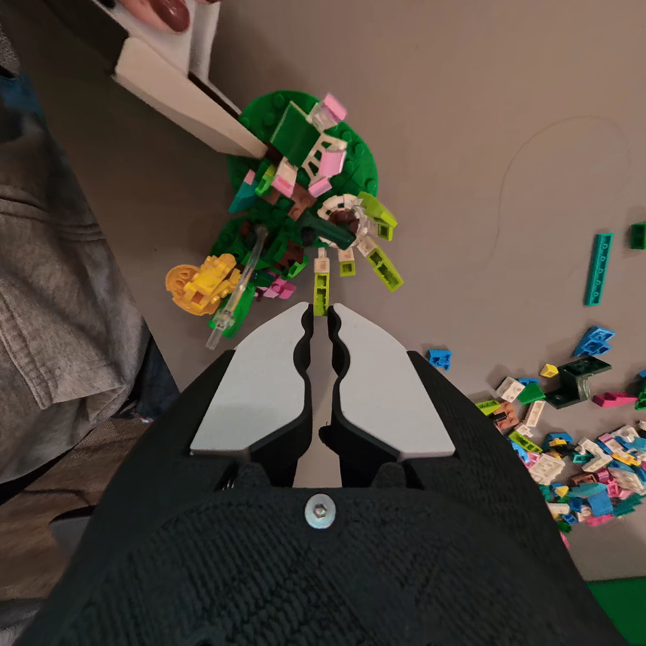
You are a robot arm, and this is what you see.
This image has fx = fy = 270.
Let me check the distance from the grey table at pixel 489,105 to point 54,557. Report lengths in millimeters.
They're about 2075 mm apart.
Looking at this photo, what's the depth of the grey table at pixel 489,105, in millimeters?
The grey table at pixel 489,105 sits about 155 mm away.
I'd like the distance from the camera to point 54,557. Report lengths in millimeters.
It's 1231 mm away.
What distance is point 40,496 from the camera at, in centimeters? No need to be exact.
It's about 114 cm away.
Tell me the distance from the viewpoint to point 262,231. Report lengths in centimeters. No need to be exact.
Depth: 13 cm.
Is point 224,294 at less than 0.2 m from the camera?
Yes
